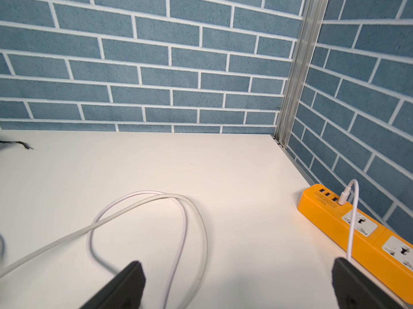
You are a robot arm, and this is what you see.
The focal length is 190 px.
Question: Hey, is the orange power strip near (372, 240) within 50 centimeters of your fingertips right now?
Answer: Yes.

